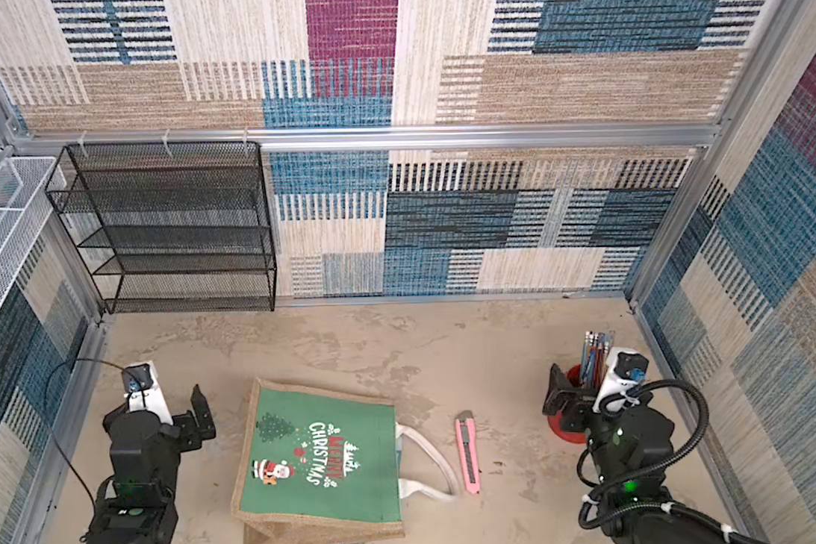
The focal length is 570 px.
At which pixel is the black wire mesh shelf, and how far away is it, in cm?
(138, 224), 113.0 cm
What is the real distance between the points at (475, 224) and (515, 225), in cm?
8.3
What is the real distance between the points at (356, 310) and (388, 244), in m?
0.155
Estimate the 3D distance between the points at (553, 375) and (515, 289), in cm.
44.5
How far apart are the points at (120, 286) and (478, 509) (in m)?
0.811
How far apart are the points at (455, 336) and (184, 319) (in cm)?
56.9
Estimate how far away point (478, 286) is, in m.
1.261
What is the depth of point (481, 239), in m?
1.165
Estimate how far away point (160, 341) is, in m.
1.172
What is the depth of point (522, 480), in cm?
96.3
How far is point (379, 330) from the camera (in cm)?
117.9
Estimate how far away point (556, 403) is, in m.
0.810
